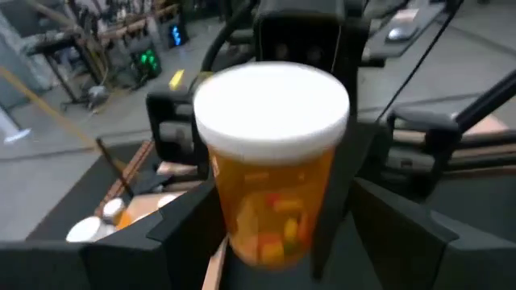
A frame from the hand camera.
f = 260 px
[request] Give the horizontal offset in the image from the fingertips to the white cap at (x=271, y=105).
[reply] 0.7 centimetres left
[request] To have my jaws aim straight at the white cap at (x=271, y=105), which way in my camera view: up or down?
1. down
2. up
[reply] 2
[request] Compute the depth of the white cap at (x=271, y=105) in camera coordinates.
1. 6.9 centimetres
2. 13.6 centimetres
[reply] 1
